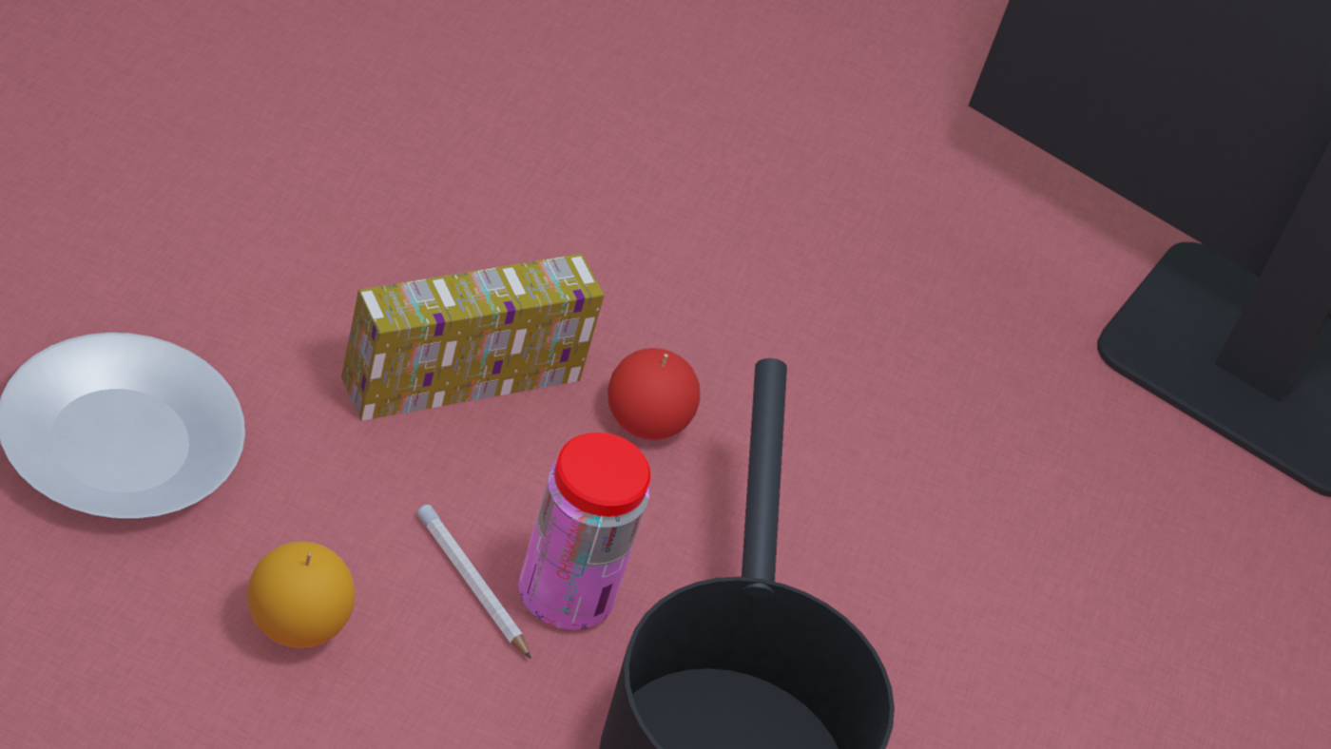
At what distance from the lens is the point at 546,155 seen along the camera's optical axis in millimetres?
2195

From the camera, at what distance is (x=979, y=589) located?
199.6cm

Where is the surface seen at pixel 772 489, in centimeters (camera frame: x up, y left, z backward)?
(-7.4, -6.9, -187.3)

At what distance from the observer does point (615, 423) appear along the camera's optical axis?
6.652ft

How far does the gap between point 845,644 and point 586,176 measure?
50.7cm

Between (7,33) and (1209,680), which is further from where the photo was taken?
(7,33)

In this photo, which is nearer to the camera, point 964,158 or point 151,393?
point 151,393

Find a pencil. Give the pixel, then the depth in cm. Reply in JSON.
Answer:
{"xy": [472, 578], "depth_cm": 189.6}

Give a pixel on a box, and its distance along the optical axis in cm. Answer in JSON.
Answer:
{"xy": [471, 336], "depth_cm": 195.7}

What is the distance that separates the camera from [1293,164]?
2076 millimetres

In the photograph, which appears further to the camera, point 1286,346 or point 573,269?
point 1286,346

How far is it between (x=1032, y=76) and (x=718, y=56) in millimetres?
279

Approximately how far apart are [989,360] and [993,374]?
0.013 m

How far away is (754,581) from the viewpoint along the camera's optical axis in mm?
1833

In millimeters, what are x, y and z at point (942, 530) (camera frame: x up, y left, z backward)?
(-109, -193, -2025)

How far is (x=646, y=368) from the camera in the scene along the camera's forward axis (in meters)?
1.989

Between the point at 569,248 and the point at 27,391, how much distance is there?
426 mm

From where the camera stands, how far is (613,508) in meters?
1.806

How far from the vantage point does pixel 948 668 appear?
1.943 metres
